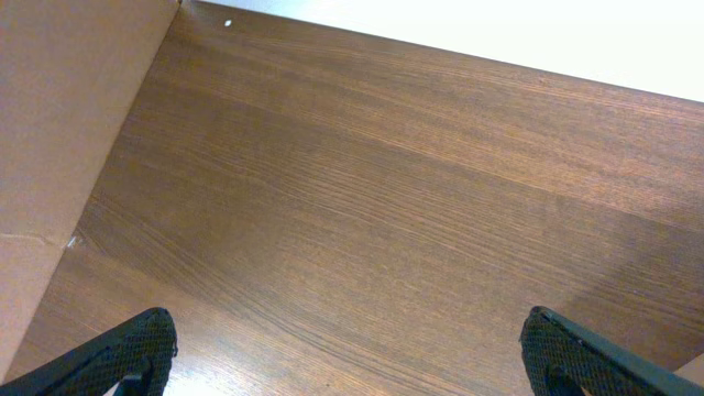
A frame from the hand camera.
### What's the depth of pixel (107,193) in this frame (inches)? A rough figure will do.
21

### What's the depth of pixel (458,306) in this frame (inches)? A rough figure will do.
16

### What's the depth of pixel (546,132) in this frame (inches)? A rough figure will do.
17

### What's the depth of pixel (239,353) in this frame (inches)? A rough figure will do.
18

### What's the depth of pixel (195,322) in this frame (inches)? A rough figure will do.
18

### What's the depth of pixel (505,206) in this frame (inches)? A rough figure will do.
17

